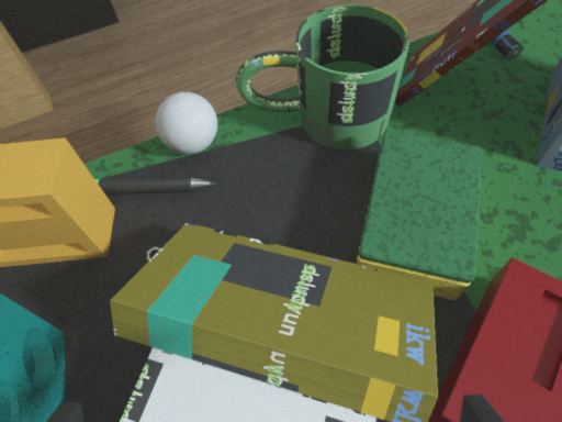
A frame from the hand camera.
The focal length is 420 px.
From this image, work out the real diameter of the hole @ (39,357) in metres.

About 0.030 meters

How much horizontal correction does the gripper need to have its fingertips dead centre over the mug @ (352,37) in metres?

About 0.225 meters

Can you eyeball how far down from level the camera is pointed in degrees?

About 57°

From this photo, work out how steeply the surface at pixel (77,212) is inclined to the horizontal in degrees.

About 90°

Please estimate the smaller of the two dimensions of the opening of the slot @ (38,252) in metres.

About 0.014 meters

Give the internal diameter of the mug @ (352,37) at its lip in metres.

About 0.067 meters

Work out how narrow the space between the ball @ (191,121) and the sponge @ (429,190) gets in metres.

About 0.114 meters

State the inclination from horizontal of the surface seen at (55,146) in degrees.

About 0°

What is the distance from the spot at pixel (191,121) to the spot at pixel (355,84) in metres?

About 0.108 meters

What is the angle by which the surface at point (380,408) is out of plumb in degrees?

About 29°

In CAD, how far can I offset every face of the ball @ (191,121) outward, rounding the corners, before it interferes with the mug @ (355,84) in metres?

About 0.021 meters

